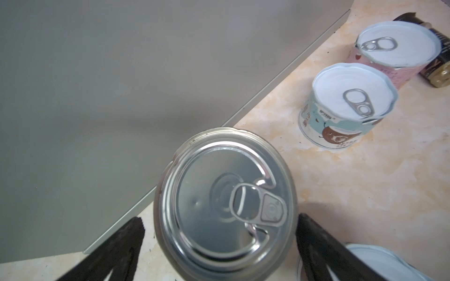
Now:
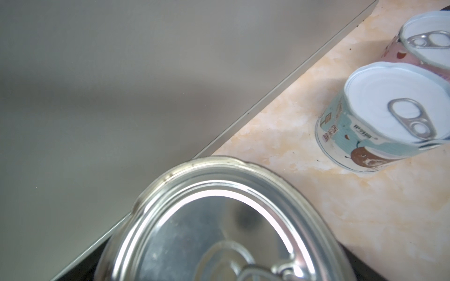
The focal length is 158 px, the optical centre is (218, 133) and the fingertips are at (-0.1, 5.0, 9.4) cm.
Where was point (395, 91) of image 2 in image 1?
[349, 84]
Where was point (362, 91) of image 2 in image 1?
[326, 85]
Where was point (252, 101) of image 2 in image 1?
[246, 98]
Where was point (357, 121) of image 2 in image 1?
[321, 107]
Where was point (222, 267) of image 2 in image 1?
[225, 184]
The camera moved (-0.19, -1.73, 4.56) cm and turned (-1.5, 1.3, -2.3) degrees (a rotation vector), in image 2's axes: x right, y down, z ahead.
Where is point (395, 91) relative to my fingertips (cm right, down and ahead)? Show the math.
In image 1: (349, 84)
Lens distortion: small
Corrected for the turn = (349, 84) rotated by (1.5, -1.3, 2.3) degrees = (346, 86)
Disparity in x = 346 - 395 = -49 px
Pixels from centre = 346 - 218 = 128 px
Depth = (focal length * move right - pixels from centre * move ahead) / disparity = (158 * (-0.19) - 128 * 4.56) / (-49) = (-30.02 - 583.68) / (-49) = -613.7 / (-49) = 12.5 cm
Right of the camera: about 14.1 cm
Down from the camera: about -3.1 cm
From the fingertips = (right, down, depth) - fingertips = (14.1, -3.1, 12.5) - (-0.1, 5.0, 9.4) = (14.2, -8.1, 3.1) cm
Between the fingers? no
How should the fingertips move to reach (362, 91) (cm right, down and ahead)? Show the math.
In image 1: (326, 85)
Lens distortion: small
Corrected for the turn = (326, 85) rotated by (1.5, -1.3, 2.3) degrees = (324, 86)
Disparity in x = 324 - 362 = -38 px
Pixels from centre = 324 - 218 = 106 px
Depth = (focal length * move right - pixels from centre * move ahead) / disparity = (158 * (-0.19) - 106 * 4.56) / (-38) = (-30.02 - 483.36) / (-38) = -513.38 / (-38) = 13.5 cm
Right of the camera: about 12.4 cm
Down from the camera: about -3.3 cm
From the fingertips = (right, down, depth) - fingertips = (12.4, -3.3, 13.5) - (-0.1, 5.0, 9.4) = (12.5, -8.3, 4.1) cm
Between the fingers? no
